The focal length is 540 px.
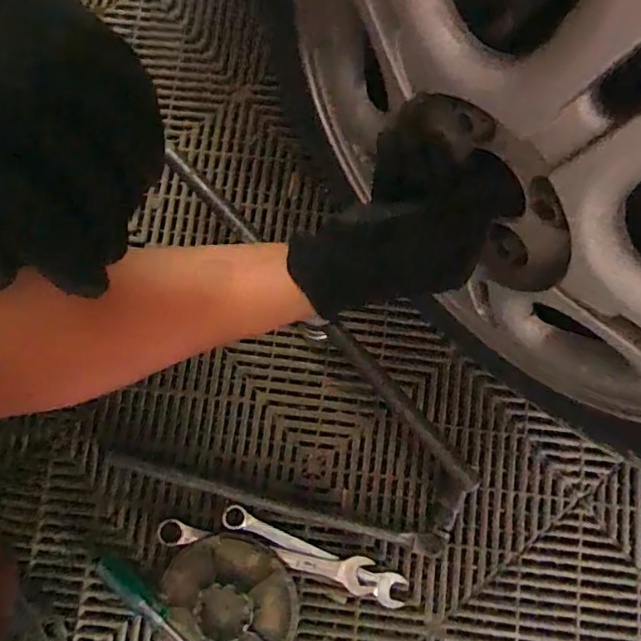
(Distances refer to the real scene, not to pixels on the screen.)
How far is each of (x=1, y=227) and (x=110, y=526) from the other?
0.441 meters

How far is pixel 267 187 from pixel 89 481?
0.380m

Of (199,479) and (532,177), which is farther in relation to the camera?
(199,479)

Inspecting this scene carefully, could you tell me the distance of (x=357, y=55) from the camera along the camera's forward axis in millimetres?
405

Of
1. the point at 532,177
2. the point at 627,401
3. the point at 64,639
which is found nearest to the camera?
the point at 532,177

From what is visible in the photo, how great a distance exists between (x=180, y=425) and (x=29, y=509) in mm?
176

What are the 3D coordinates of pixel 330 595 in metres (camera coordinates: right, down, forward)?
(0.010, 0.285, 0.553)

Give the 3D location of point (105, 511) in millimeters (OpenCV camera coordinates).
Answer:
(-225, 200, 561)

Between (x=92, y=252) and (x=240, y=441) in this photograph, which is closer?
(x=92, y=252)

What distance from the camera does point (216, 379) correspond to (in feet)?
1.939

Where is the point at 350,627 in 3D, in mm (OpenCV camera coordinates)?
(31, 314, 548)

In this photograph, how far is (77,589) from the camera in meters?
0.551

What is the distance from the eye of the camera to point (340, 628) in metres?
0.548

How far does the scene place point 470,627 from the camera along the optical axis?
0.542 metres

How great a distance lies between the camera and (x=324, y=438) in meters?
0.585

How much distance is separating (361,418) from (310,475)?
82mm

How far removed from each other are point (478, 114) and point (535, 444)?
397mm

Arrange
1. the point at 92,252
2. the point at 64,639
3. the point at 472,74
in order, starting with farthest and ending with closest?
the point at 64,639, the point at 472,74, the point at 92,252

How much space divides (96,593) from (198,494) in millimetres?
143

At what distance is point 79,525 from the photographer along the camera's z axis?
56.2 cm

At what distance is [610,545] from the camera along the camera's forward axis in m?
0.557

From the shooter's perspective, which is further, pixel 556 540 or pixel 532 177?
pixel 556 540

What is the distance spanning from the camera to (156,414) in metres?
0.576
